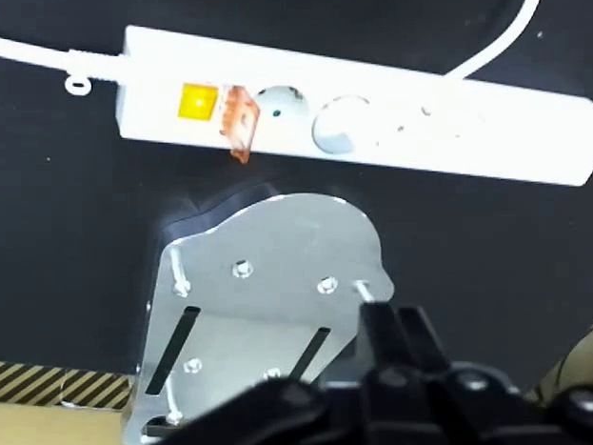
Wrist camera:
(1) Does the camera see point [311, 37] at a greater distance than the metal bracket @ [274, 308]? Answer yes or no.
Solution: No.
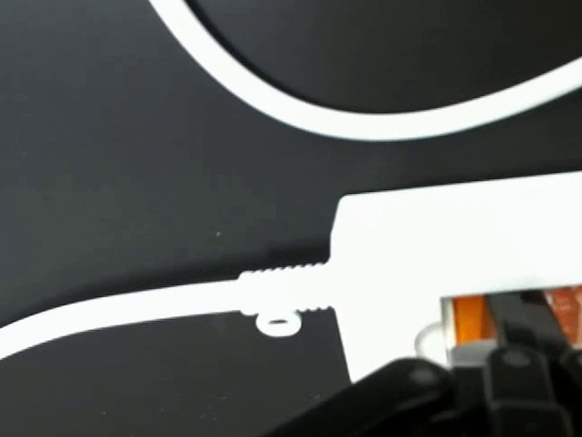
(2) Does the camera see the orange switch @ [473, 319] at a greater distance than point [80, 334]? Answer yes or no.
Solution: No.
